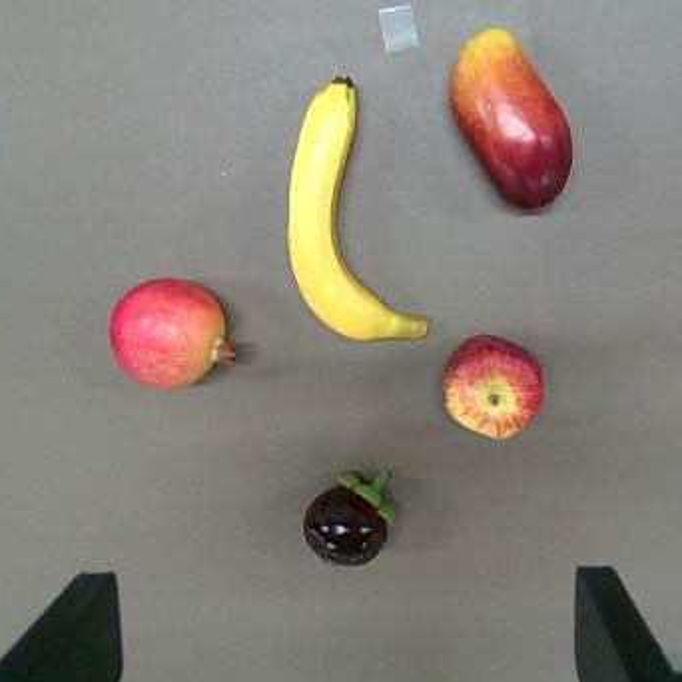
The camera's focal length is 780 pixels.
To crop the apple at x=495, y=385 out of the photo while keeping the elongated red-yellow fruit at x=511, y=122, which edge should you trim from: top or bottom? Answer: bottom
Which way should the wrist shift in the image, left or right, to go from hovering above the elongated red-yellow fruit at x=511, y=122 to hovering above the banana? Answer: left
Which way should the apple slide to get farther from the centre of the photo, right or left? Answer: right
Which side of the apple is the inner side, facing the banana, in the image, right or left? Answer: left
